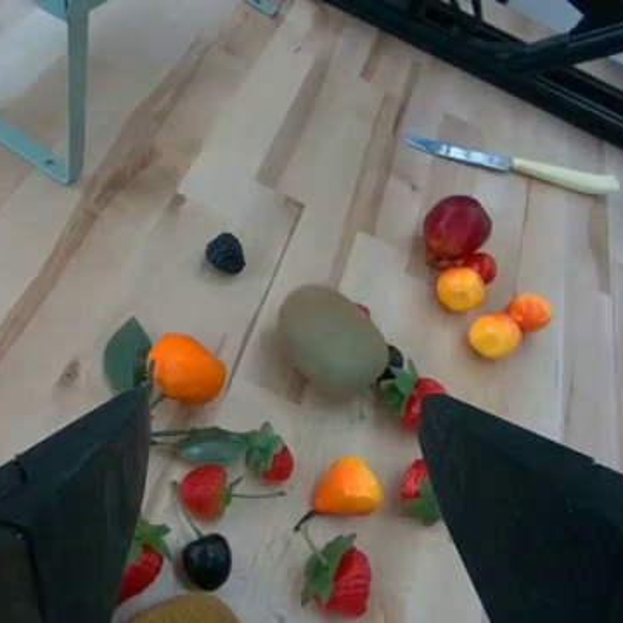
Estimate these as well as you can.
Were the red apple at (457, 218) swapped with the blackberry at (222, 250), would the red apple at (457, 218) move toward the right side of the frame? No
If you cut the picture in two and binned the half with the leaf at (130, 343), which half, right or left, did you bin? Left
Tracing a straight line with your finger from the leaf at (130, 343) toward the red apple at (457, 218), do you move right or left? Right
